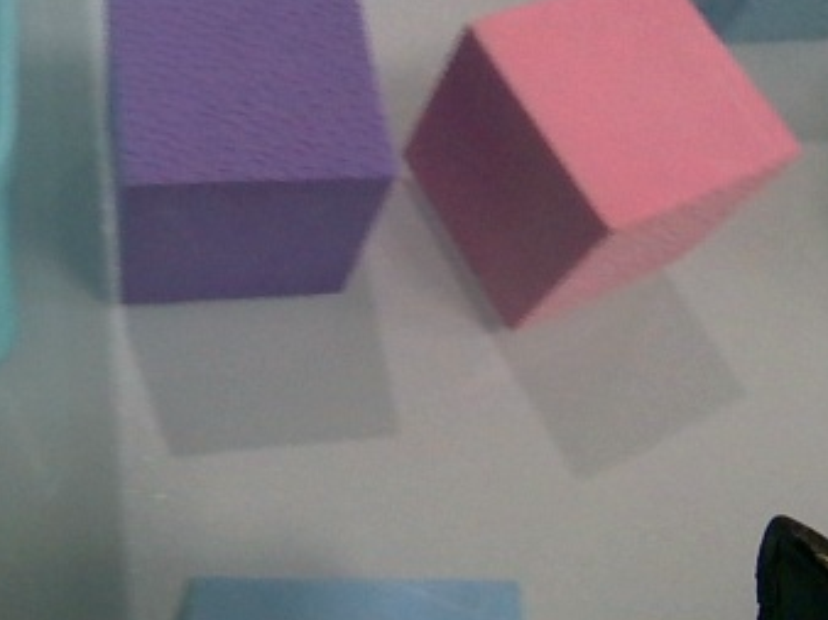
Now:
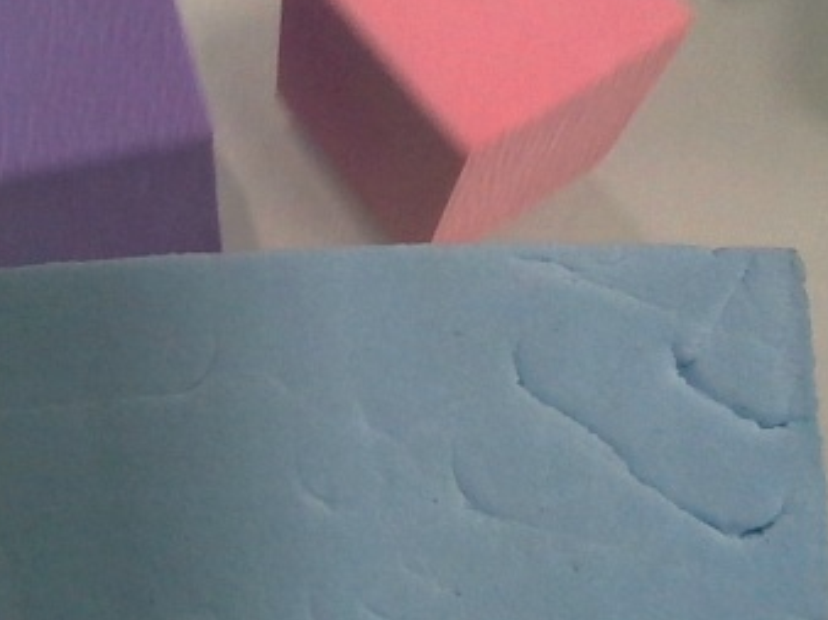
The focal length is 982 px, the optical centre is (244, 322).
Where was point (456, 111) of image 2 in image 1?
[601, 193]
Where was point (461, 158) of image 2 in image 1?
[602, 235]
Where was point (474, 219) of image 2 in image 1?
[574, 291]
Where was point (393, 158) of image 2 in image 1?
[521, 225]
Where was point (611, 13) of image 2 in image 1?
[732, 134]
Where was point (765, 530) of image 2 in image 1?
moved
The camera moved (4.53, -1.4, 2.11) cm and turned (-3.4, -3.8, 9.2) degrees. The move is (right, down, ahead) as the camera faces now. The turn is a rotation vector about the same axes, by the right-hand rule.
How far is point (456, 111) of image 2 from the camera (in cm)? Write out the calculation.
Same point in image 1: (601, 193)
Lens distortion: small
Without the rotation = (601, 193) rotated by (3.4, 3.8, -9.2) degrees = (650, 66)
Parallax in x = 650 - 456 = 194 px
Pixels from centre = 650 - 244 = 406 px
Depth = (focal length × move right - pixels from centre × move ahead) / parallax = (982 × 4.53 - 406 × 2.11) / 194 = (4448.46 - 856.66) / 194 = 3591.8 / 194 = 18.5 cm
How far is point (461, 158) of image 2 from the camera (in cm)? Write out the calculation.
Same point in image 1: (602, 235)
Lens distortion: small
Without the rotation = (602, 235) rotated by (3.4, 3.8, -9.2) degrees = (657, 109)
Parallax in x = 657 - 461 = 196 px
Pixels from centre = 657 - 244 = 413 px
Depth = (focal length × move right - pixels from centre × move ahead) / parallax = (982 × 4.53 - 413 × 2.11) / 196 = (4448.46 - 871.43) / 196 = 3577.03 / 196 = 18.3 cm
